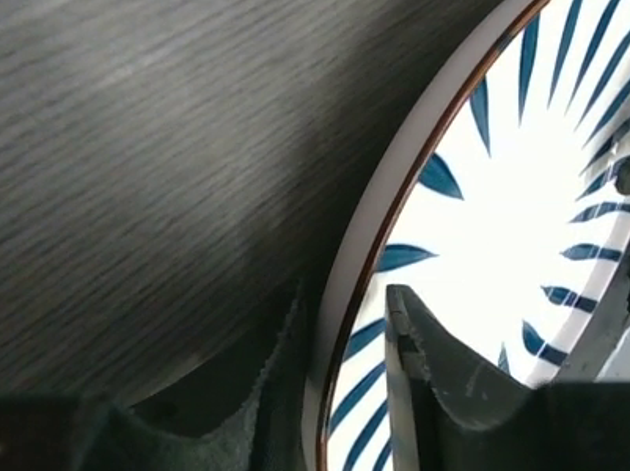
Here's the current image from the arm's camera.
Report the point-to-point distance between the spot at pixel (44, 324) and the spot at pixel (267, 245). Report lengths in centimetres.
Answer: 4.8
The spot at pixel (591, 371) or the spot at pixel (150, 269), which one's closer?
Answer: spot at pixel (150, 269)
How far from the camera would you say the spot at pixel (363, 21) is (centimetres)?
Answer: 13.3
